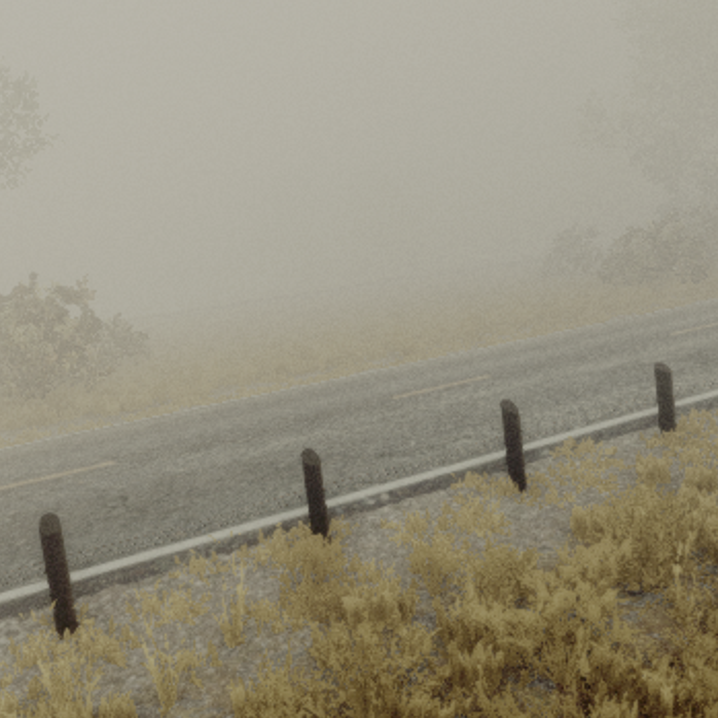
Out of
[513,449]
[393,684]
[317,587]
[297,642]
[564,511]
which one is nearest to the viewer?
[393,684]

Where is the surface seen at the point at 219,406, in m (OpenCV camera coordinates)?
(-3.07, 1.02, 13.98)

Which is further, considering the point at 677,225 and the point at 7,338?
the point at 677,225

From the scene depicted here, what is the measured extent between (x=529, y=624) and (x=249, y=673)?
204 centimetres

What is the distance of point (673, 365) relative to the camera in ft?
42.4

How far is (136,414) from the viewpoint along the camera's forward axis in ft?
48.8

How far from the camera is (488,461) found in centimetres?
881

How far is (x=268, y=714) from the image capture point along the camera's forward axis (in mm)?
3816

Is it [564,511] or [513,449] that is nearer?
[564,511]

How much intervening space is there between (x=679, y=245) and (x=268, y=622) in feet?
89.5

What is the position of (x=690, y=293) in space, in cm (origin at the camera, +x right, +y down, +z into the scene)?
(1161, -241, 2536)

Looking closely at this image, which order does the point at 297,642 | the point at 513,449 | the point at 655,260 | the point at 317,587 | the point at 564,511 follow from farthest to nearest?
the point at 655,260 → the point at 513,449 → the point at 564,511 → the point at 317,587 → the point at 297,642

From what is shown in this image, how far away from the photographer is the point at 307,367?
1843 cm

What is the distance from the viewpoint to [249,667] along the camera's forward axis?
16.4 ft

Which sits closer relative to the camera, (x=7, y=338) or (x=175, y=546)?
(x=175, y=546)

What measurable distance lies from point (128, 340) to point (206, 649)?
1939 cm

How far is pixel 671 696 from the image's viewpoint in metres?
4.21
